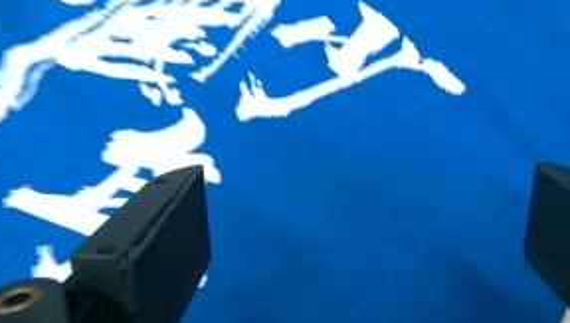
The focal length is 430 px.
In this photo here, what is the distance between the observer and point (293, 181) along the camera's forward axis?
127 mm

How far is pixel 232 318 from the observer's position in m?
0.110

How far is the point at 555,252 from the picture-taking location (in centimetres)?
8.1

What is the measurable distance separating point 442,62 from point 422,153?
0.127 ft

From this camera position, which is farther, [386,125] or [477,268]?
[386,125]

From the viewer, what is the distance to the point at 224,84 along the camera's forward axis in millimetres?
148

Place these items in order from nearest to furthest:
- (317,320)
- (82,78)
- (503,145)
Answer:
(317,320) → (503,145) → (82,78)

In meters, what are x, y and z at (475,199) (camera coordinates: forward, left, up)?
(0.120, -0.055, -0.011)

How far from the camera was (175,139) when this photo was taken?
138 millimetres

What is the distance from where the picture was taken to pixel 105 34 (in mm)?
164

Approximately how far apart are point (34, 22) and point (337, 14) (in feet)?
0.374

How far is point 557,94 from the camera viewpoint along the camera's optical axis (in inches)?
5.35

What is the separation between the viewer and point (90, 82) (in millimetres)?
152

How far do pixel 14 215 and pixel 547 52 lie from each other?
18.0 cm

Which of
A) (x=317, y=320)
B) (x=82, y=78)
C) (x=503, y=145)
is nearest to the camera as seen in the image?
(x=317, y=320)

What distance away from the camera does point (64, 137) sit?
0.141 meters

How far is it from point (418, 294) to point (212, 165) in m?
0.069

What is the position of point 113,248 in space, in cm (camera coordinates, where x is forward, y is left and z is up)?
(6.7, 2.5, -1.3)

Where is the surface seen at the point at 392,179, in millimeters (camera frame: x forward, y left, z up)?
(125, -32, -5)

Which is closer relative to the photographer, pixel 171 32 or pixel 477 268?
pixel 477 268

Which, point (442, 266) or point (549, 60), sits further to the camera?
point (549, 60)

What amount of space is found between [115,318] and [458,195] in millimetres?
94

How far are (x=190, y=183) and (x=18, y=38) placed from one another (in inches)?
4.71
